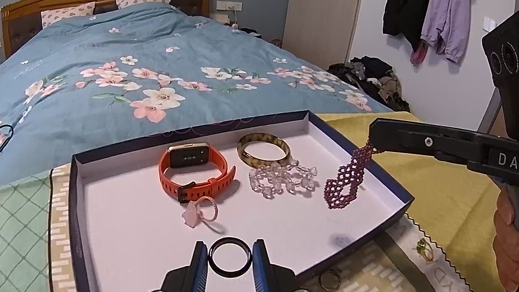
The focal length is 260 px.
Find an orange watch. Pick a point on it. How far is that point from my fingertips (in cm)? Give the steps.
Where the fingertips would meet: at (228, 250), depth: about 13.1 cm
Orange watch: at (183, 156), depth: about 25.4 cm
Ahead = object depth - fingertip depth = 25.4 - 13.1 = 12.3 cm
Right of the fingertips: about -4.5 cm
Down from the fingertips: about -6.2 cm
Total distance = sqrt(ahead^2 + right^2 + down^2) = sqrt(12.3^2 + (-4.5)^2 + (-6.2)^2) = 14.5 cm
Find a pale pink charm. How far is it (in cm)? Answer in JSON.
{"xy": [192, 216], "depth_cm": 20.9}
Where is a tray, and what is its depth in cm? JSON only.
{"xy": [130, 234], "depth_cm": 19.7}
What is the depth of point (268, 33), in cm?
232.7
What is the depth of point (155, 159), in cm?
26.4
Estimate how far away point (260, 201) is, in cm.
24.0
